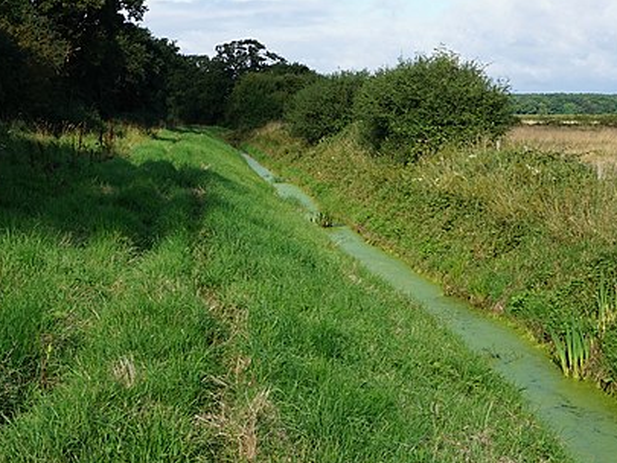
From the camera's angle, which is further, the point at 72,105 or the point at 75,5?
the point at 75,5

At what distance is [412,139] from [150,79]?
119ft

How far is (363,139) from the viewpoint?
28.6 m

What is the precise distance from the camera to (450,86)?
22660 millimetres

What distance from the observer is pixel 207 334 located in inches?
251

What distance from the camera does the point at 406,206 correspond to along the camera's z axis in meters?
19.1

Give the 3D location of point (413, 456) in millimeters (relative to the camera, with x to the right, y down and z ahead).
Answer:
(658, 1403, 4857)

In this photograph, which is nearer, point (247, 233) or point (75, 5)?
point (247, 233)

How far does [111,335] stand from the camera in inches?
235

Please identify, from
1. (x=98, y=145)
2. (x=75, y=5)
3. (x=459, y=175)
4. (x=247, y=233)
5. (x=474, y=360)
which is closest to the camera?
(x=474, y=360)

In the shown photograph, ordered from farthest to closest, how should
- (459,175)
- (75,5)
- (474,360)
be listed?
(75,5) → (459,175) → (474,360)

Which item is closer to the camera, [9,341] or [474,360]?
[9,341]

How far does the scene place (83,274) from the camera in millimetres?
7703

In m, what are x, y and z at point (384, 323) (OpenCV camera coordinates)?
(0.87, 1.04, 8.81)

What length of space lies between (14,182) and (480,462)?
8712 millimetres

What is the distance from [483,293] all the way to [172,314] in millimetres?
7224

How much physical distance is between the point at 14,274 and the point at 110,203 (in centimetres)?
493

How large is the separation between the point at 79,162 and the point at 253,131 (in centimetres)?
4726

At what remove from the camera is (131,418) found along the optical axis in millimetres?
4497

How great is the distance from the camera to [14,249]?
25.6 feet

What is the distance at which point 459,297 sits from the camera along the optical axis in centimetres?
1302

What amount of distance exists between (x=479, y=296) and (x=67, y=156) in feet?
31.2

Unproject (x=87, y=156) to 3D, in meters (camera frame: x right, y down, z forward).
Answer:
(-5.09, -1.74, 18.30)
